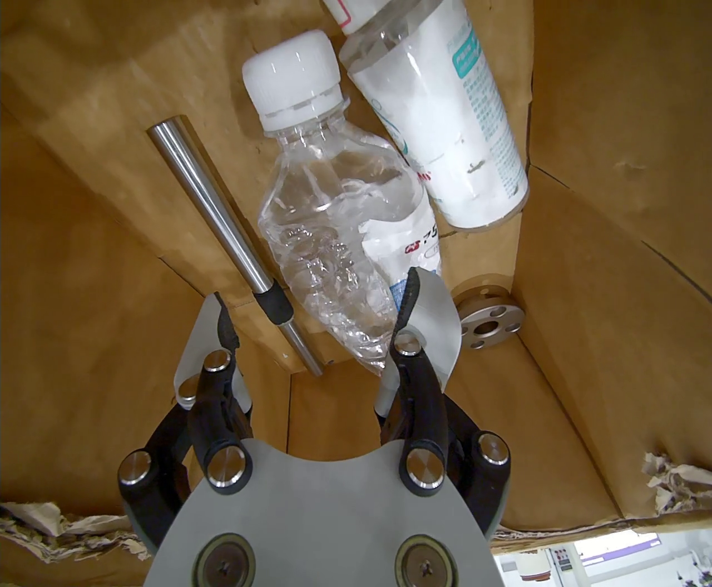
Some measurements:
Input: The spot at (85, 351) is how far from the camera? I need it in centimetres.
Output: 11.8 cm
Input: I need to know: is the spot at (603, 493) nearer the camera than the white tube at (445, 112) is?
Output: No
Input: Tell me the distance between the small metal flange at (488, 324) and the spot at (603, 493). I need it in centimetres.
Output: 12.7 cm
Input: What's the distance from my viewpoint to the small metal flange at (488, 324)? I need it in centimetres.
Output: 21.2 cm
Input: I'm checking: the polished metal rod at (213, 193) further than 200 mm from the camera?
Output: No
